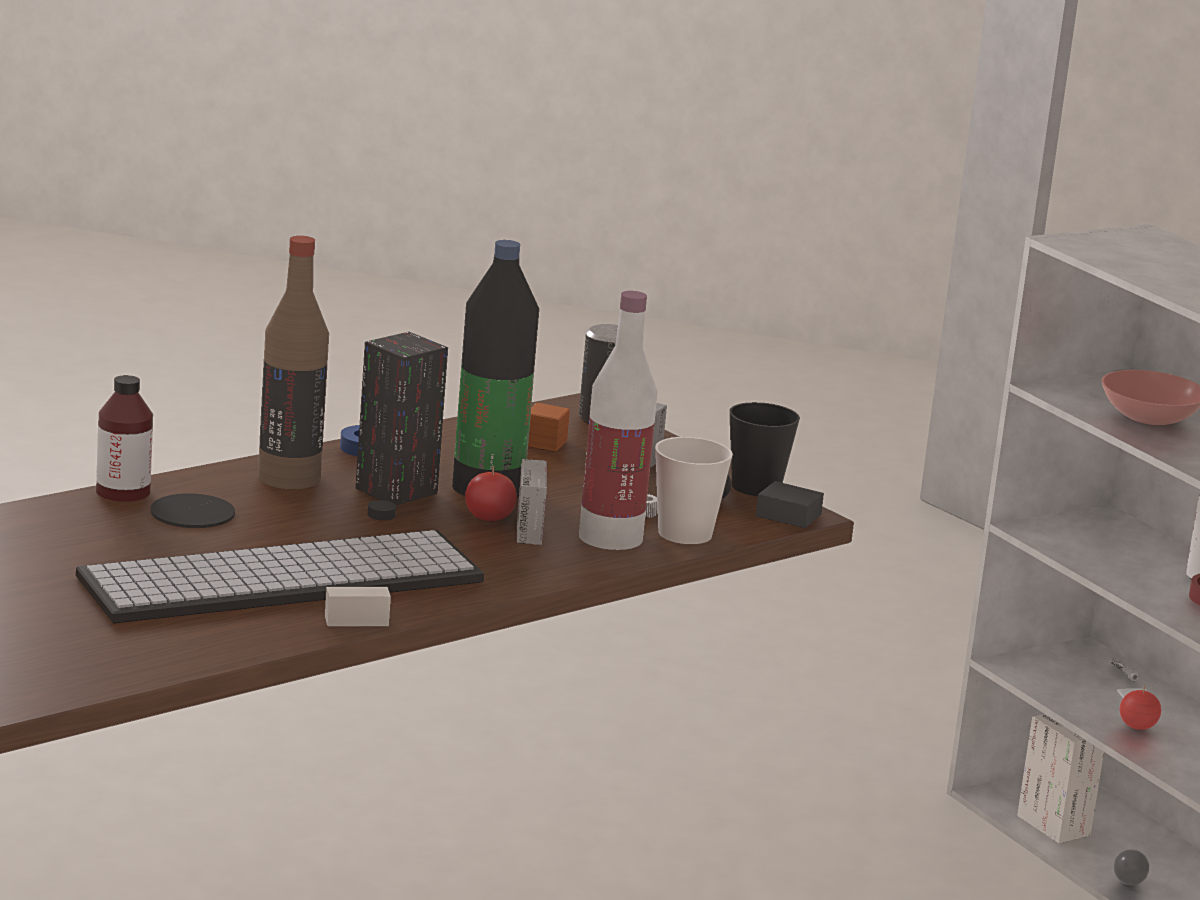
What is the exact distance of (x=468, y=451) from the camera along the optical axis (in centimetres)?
362.6

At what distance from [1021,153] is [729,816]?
1614 mm

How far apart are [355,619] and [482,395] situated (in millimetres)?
438

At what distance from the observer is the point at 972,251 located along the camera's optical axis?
579.5cm

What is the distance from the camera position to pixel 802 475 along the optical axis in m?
6.09

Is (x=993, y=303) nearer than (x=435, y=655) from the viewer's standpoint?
No

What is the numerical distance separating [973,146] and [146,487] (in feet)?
8.54

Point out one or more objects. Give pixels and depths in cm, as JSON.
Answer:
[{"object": "bottle", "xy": [294, 379], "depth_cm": 357.0}, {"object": "coaster", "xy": [192, 510], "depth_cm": 351.7}]

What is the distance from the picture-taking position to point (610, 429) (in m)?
3.48

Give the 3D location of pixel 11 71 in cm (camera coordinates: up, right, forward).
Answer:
(89.6, -139.3, 714.7)

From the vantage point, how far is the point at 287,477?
3.61 m

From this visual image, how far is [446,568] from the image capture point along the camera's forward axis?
338.8 cm

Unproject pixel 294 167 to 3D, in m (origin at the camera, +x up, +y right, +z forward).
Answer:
(0.661, -0.714, 7.060)

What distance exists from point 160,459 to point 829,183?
1.76 metres

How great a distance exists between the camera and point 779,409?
3.76 metres

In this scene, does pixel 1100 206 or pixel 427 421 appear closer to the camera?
pixel 427 421

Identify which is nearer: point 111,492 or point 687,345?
point 111,492

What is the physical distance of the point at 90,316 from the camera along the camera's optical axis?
21.761ft
